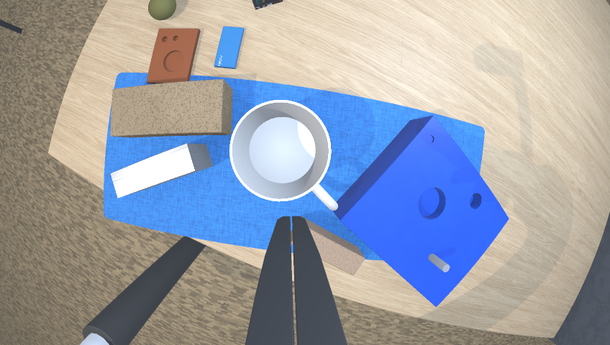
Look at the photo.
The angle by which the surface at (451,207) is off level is 0°.
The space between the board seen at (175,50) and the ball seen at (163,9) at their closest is 12 mm.
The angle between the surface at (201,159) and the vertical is 0°.
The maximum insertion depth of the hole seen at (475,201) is 20 mm.
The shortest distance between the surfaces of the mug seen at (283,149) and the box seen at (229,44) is 82 mm.
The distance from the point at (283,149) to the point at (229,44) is 163 mm.
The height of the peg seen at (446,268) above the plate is 38 mm.
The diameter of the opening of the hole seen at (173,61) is 32 mm.
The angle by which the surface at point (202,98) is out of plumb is 90°.
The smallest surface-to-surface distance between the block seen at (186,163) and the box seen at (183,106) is 12 mm.
